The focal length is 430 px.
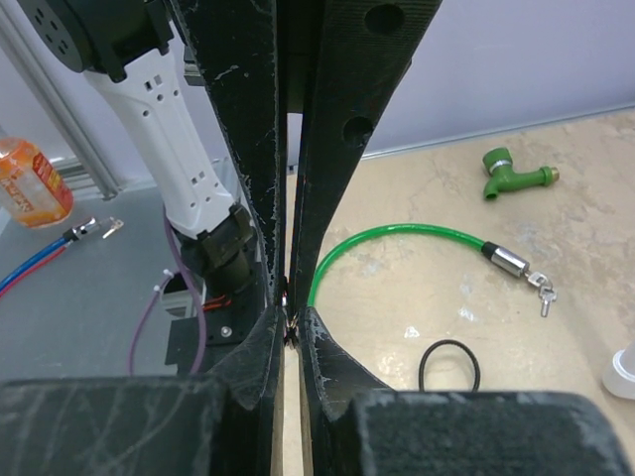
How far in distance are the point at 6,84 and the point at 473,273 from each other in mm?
812

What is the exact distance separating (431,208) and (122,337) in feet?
1.552

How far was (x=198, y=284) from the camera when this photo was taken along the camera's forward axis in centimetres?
59.3

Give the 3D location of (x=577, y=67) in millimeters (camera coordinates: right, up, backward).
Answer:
(430, 282, -729)

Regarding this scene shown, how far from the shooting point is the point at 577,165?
653 mm

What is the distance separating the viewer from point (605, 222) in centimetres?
57.5

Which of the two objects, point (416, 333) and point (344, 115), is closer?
point (344, 115)

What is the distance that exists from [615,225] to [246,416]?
0.658 meters

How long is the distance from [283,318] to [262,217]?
0.032 meters

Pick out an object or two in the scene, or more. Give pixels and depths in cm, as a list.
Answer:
- green fitting (510, 182): 62.3 cm

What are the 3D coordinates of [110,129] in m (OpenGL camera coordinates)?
(-0.356, 0.187, -0.725)

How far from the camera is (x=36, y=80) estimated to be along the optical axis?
2.076ft

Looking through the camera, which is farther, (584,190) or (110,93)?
(584,190)

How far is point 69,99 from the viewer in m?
0.678

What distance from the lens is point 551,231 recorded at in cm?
58.1

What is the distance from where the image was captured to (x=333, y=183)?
0.126 meters

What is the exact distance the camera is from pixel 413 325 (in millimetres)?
521

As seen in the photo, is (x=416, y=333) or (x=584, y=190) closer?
(x=416, y=333)
